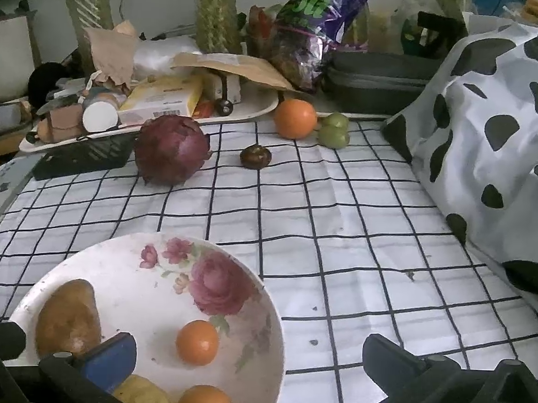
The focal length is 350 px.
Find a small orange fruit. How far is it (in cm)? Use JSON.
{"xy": [294, 117], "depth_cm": 38.5}
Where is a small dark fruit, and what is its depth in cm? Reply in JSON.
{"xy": [256, 157], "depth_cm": 36.3}
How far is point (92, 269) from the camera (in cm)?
25.7
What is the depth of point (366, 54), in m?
0.439
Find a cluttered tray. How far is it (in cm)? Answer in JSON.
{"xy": [258, 100], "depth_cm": 48.7}
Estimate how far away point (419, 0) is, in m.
0.481
